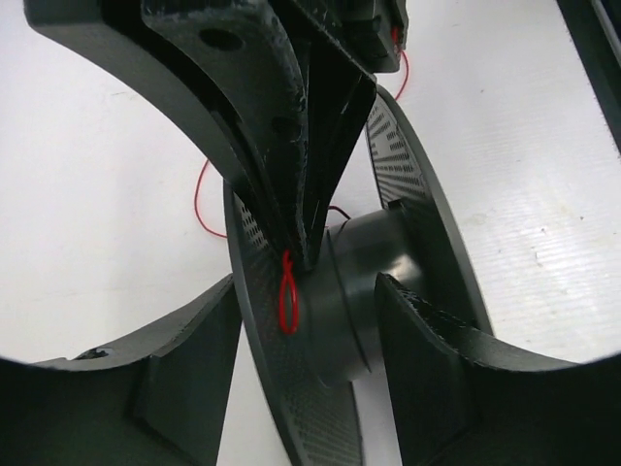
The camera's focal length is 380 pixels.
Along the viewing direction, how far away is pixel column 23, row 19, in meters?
Roughly 0.509 meters.
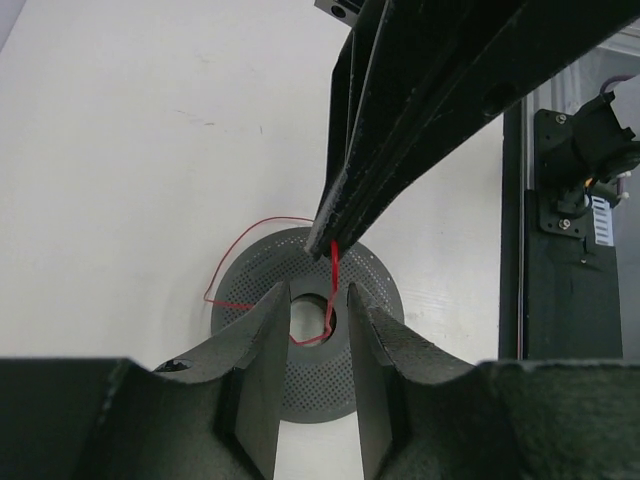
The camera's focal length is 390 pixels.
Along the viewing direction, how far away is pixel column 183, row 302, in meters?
Roughly 0.453 meters.
